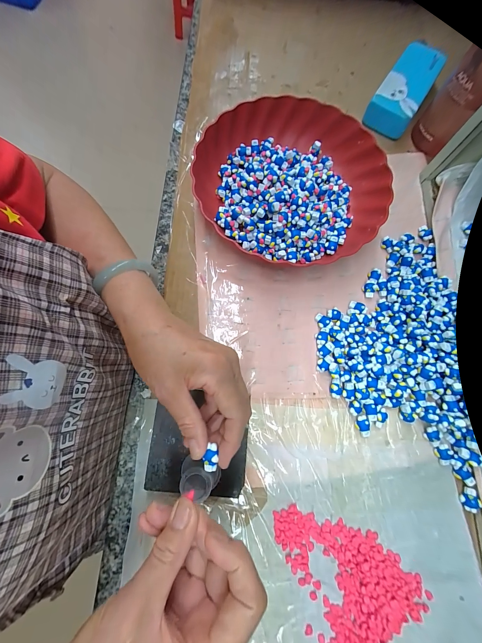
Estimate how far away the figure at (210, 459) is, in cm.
19.4
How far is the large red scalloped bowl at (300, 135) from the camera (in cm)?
33.7
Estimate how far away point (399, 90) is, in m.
0.384
